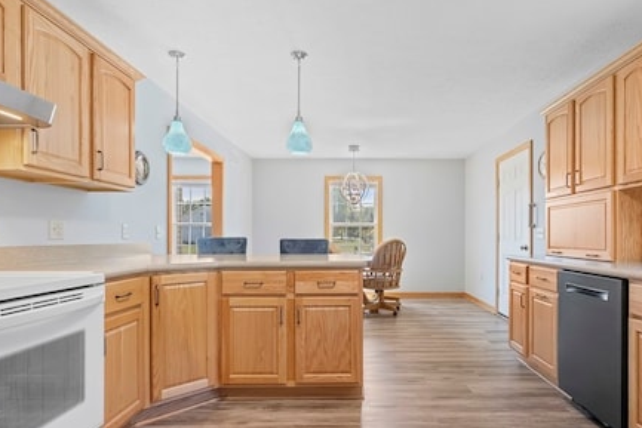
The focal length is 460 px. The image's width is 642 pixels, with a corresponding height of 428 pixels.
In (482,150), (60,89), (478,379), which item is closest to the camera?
(60,89)

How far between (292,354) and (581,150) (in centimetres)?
245

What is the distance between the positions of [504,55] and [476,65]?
261mm

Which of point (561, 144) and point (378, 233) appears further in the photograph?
point (378, 233)

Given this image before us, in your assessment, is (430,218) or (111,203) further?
(430,218)

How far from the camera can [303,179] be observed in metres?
7.95

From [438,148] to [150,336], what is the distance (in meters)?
5.43

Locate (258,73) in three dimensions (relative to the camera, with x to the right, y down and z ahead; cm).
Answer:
(-50, -115, 396)

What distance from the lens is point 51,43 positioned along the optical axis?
7.93 ft

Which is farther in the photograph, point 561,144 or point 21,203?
point 561,144

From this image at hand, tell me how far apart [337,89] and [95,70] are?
2152mm

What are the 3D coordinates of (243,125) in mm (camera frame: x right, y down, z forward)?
(-906, -1057, 5735)

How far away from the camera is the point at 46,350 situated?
1608 mm

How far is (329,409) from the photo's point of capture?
264 centimetres

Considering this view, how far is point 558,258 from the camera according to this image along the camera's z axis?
10.5 ft

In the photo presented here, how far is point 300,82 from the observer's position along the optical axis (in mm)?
4161

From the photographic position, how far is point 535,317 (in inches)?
122

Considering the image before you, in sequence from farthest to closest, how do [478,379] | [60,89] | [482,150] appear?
[482,150], [478,379], [60,89]

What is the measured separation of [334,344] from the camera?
2.81 meters

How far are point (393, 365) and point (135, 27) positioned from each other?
301 centimetres

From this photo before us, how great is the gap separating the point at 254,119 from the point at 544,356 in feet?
13.0

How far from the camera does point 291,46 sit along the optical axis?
339cm

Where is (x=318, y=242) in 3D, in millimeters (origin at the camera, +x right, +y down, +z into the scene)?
(-17, 309, 4868)
